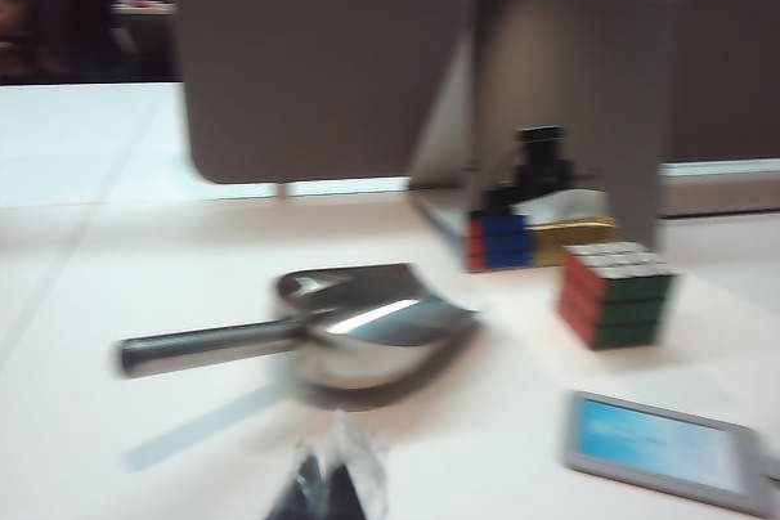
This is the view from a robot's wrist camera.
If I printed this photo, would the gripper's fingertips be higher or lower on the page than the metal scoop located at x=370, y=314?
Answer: Lower.
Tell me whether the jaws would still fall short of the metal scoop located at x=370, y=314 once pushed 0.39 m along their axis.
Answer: No.
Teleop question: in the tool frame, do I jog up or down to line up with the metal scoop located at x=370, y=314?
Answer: Down.
